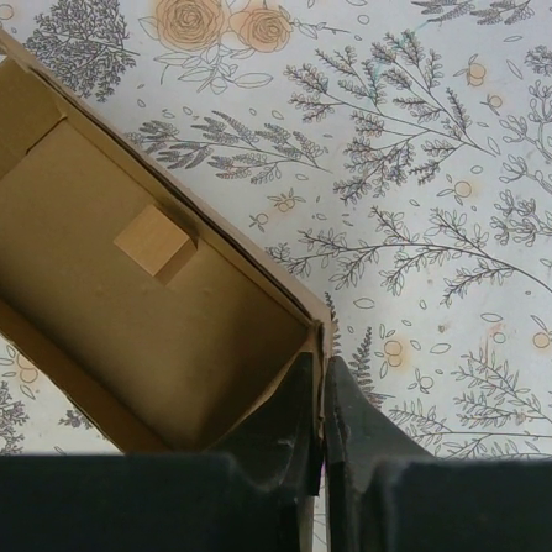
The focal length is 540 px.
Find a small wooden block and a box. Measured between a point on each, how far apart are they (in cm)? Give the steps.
Small wooden block: pixel (153, 240), depth ≈ 24.6 cm
Box: pixel (146, 305), depth ≈ 26.2 cm
Difference across the image ≈ 3.1 cm
Depth difference = 26.2 - 24.6 = 1.6 cm
Distance = √(difference across the image² + depth difference²) = √(3.1² + 1.6²) = 3.5 cm
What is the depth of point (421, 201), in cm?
28.5
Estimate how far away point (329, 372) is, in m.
0.129
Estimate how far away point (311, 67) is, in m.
0.291
